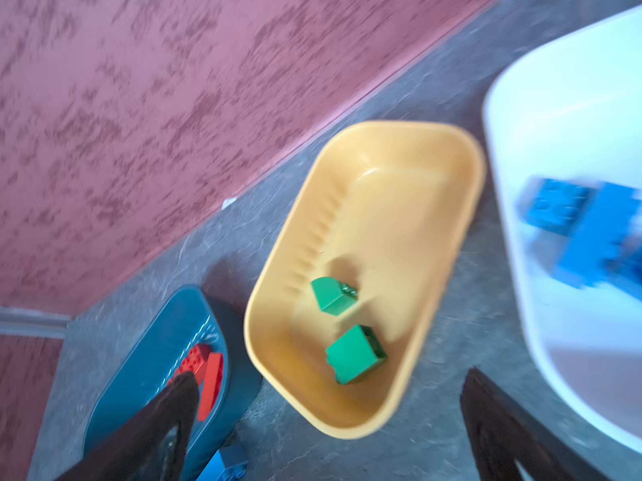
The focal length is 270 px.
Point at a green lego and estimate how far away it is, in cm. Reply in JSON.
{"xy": [356, 354], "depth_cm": 22.9}
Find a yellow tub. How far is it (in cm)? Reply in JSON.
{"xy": [380, 216], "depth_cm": 30.0}
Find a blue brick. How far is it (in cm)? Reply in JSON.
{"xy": [600, 231], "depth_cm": 17.4}
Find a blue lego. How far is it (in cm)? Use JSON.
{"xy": [233, 458], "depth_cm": 27.5}
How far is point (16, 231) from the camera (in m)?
0.444
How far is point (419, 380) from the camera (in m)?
0.229
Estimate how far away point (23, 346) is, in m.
0.616
